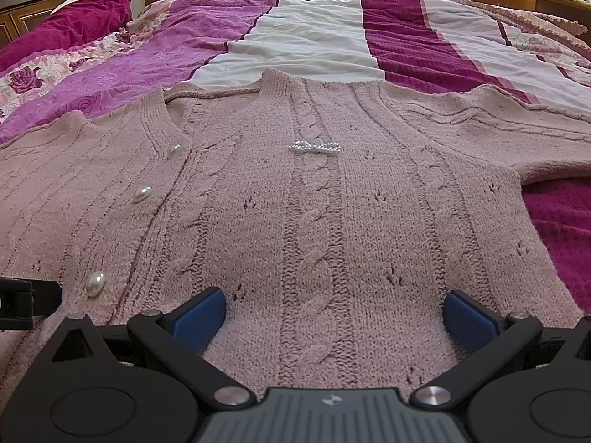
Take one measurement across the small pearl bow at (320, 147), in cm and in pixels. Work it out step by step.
Physical size: about 3.7 cm
Edge pixels: (289, 146), (341, 148)
Size in pixels = sqrt((341 - 289)^2 + (148 - 146)^2) = 52 px
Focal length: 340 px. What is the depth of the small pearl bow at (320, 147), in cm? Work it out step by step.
Depth = focal length * physical size / size in pixels = 340 * 3.7 / 52 = 24.2 cm
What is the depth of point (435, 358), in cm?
11.6
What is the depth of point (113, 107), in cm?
38.6
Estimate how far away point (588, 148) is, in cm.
25.8
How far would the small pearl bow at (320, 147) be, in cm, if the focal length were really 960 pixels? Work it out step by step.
Depth = focal length * physical size / size in pixels = 960 * 3.7 / 52 = 68.3 cm
